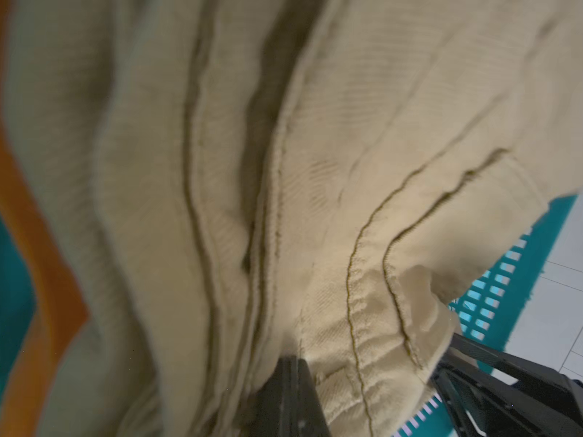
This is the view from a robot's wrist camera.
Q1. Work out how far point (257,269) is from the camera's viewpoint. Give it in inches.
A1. 3.1 in

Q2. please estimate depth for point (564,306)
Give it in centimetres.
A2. 55.6 cm

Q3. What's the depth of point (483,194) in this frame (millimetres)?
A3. 116 mm

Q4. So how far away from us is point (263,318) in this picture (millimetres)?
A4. 78 mm

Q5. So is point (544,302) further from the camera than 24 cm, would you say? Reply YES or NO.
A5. YES

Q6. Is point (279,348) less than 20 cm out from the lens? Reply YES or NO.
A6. YES

